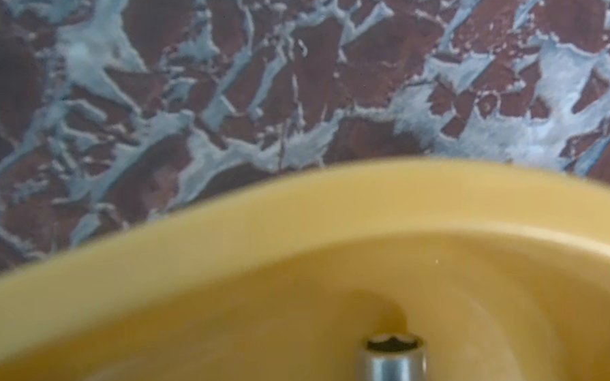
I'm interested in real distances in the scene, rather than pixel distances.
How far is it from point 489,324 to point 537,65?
0.185 ft

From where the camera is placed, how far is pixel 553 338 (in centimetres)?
8.7

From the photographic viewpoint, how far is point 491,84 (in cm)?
9.9

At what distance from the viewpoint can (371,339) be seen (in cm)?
8.6

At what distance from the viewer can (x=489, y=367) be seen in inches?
3.72

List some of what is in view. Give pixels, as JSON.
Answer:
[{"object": "storage box", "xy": [238, 236]}, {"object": "slim socket", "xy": [388, 375]}]

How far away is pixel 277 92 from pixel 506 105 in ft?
0.17

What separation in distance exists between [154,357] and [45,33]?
0.224 feet

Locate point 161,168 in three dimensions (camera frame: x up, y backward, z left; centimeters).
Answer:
(0.5, -10.8, 2.9)

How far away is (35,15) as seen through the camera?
0.362 ft

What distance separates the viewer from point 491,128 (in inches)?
3.89

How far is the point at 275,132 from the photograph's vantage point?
10.5 centimetres

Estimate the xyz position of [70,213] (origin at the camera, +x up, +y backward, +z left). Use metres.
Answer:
(-0.004, -0.110, 0.048)

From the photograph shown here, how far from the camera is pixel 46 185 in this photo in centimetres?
11.0

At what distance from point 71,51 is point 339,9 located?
0.06m
